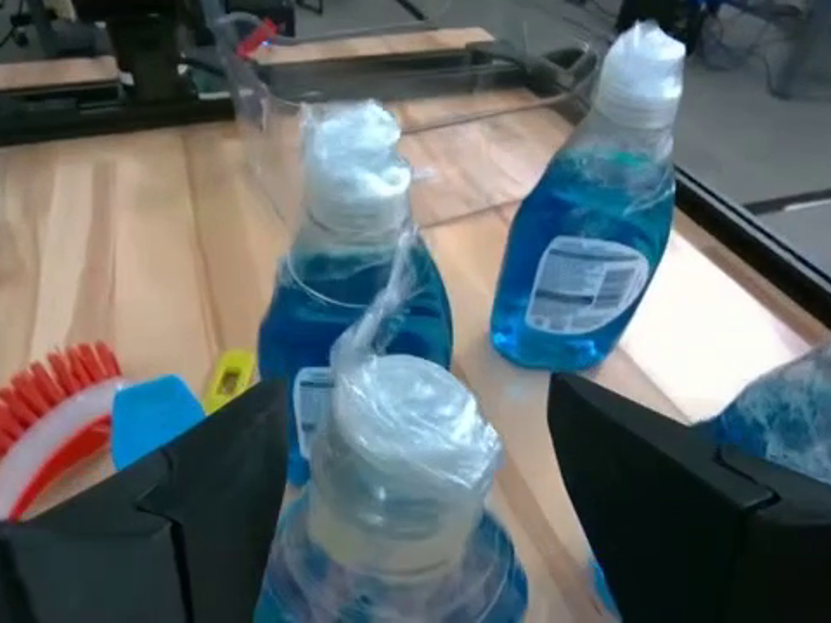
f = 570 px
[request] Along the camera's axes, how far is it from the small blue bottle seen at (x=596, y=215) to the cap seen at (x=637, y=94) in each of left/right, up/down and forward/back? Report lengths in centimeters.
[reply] 0.5 to the right, 4.1 up and 2.9 back
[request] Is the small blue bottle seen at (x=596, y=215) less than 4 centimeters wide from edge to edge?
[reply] no
